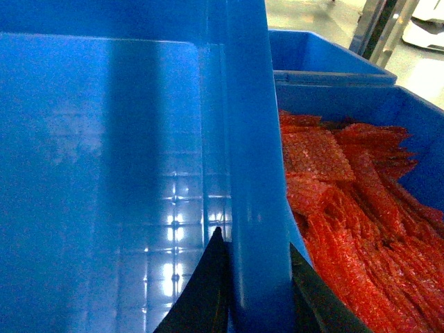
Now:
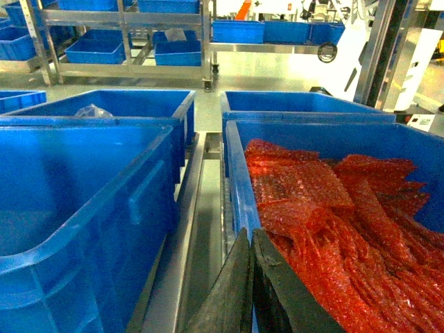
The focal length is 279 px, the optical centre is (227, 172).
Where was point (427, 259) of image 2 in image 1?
[414, 230]
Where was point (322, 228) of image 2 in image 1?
[329, 204]
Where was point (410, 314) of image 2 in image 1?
[402, 284]
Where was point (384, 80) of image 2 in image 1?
[385, 28]
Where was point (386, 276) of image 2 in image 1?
[382, 248]
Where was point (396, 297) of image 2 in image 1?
[392, 271]
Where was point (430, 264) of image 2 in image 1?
[416, 235]
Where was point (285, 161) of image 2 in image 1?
[290, 127]
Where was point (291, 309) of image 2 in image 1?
on the gripper
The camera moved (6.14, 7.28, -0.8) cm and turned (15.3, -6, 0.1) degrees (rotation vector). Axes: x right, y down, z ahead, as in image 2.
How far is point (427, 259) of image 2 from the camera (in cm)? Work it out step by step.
Match in image 1: (414, 230)
Lens distortion: small
Corrected for the turn = (414, 230) rotated by (-15.3, 6, -0.1) degrees = (483, 323)
Parallax in y = 323 − 259 = 64 px
Pixels from centre = 323 − 172 = 151 px
Depth = (focal length × move down − pixels from centre × move ahead) ÷ parallax = (279 × 7.28 − 151 × (-0.8)) ÷ 64 = (2031.12 − (-120.8)) ÷ 64 = 2151.92 ÷ 64 = 33.6 cm
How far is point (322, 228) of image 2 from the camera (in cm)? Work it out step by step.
Match in image 1: (329, 204)
Lens distortion: small
Corrected for the turn = (329, 204) rotated by (-15.3, 6, -0.1) degrees = (373, 287)
Parallax in y = 287 − 228 = 59 px
Pixels from centre = 287 − 172 = 115 px
Depth = (focal length × move down − pixels from centre × move ahead) ÷ parallax = (279 × 7.28 − 115 × (-0.8)) ÷ 59 = (2031.12 − (-92)) ÷ 59 = 2123.12 ÷ 59 = 36.0 cm
